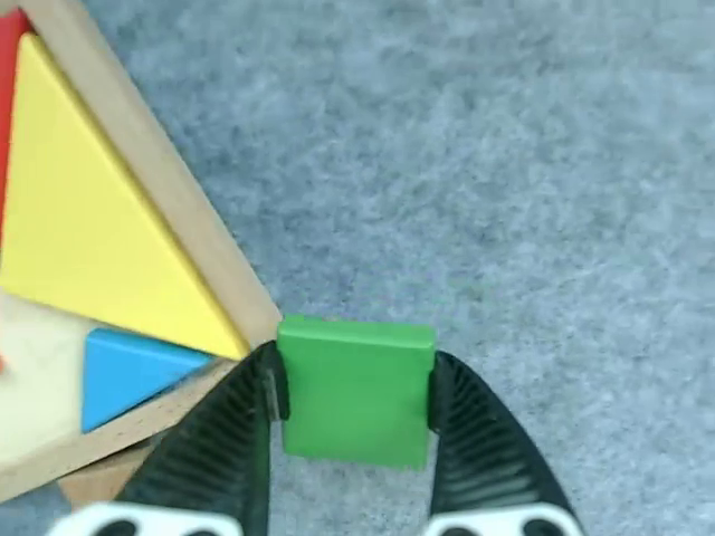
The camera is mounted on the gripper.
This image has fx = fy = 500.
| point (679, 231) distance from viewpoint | 137 mm |
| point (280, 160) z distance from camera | 134 mm |
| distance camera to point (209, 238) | 135 mm |
